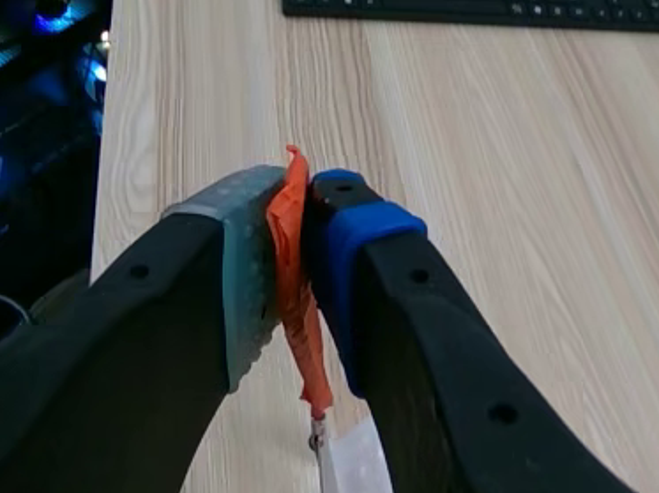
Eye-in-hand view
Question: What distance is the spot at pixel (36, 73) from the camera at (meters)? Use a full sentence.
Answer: Measured from the camera, the spot at pixel (36, 73) is 0.865 m away.

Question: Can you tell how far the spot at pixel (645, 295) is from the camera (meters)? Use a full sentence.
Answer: From where the picture was taken, the spot at pixel (645, 295) is about 0.446 m away.

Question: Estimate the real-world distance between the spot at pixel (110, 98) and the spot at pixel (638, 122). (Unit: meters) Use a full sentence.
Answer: Measured point to point, the spot at pixel (110, 98) and the spot at pixel (638, 122) are 0.404 m apart.

